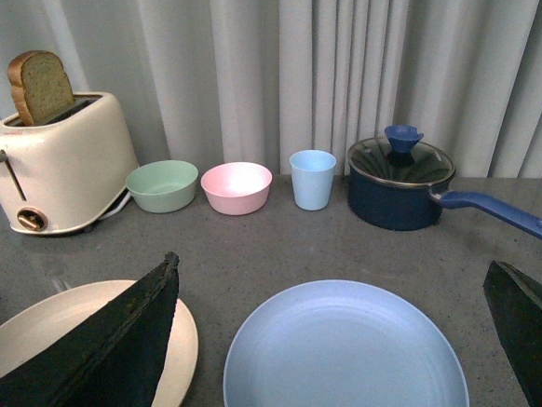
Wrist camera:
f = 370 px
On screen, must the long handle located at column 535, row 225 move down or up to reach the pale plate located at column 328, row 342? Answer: Down.
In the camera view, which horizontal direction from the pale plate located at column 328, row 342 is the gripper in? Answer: Left.
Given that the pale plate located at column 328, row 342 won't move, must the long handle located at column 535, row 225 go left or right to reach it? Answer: Left.
